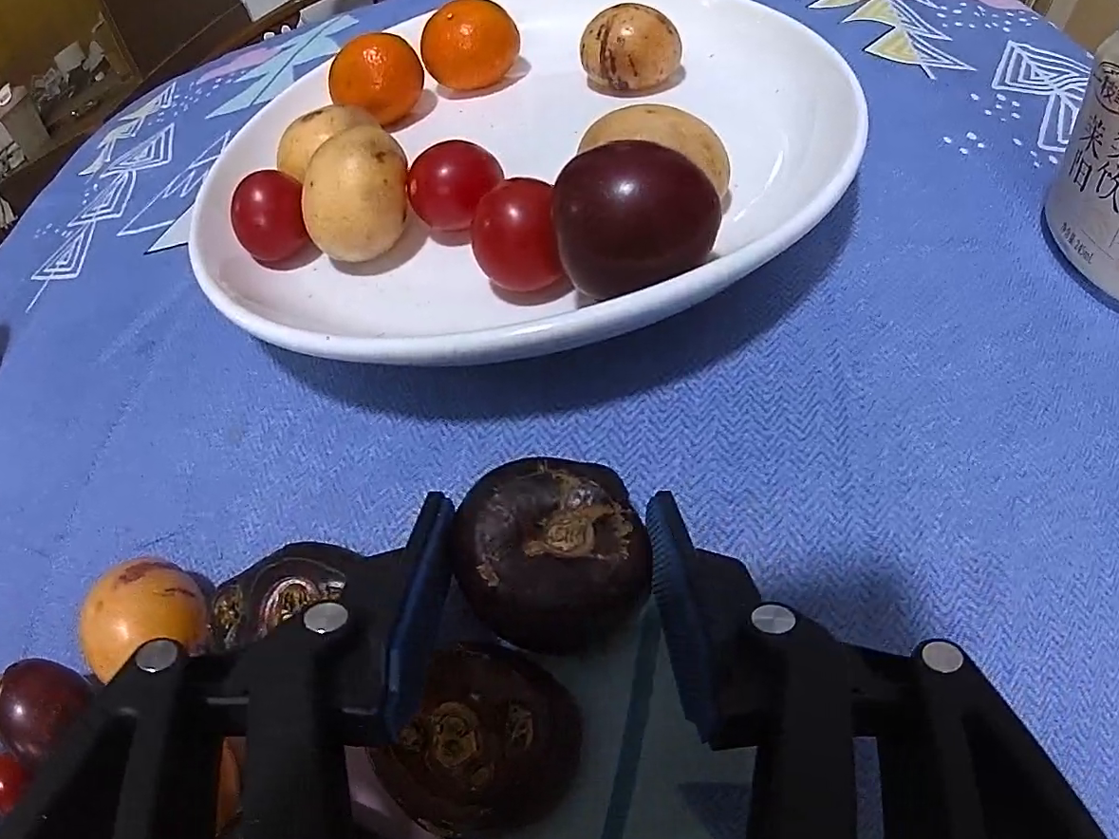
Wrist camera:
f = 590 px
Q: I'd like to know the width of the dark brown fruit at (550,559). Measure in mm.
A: Maybe 37 millimeters.
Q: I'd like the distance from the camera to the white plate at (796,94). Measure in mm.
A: Close to 193 millimeters.
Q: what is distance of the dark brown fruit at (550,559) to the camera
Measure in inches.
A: The dark brown fruit at (550,559) sits about 4.1 inches away.
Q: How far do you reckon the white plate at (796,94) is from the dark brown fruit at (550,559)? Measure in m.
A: It's about 0.189 meters.
